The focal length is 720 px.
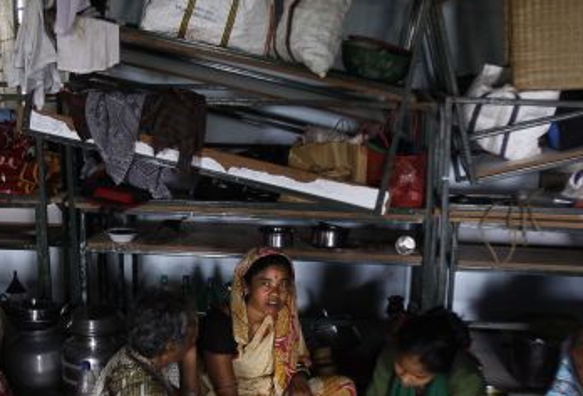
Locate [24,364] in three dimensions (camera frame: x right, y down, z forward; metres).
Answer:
(-1.58, 0.99, 4.13)

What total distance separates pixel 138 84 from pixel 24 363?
1841 mm

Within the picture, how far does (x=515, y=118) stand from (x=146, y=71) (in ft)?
8.31

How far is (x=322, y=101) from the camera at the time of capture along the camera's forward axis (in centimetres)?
438

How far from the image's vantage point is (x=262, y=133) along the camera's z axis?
5.40 metres

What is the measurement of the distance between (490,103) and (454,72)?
2.34ft

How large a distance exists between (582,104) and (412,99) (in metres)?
0.92

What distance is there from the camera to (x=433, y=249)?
4.47 meters

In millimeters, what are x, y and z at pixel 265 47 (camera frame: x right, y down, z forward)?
(-156, -860, 4252)

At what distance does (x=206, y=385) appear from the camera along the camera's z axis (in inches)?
137

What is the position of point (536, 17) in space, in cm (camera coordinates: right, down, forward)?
(129, -94, 402)

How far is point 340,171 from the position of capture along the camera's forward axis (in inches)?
172

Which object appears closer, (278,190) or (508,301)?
(278,190)

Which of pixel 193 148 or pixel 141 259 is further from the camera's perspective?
pixel 141 259

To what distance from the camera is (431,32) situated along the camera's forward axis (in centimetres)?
489

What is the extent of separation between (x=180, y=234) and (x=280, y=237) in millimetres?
842

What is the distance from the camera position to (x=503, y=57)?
17.1ft

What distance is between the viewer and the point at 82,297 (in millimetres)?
4697

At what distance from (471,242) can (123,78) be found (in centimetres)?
278

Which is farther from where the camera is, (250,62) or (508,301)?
(508,301)

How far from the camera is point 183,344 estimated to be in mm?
2675
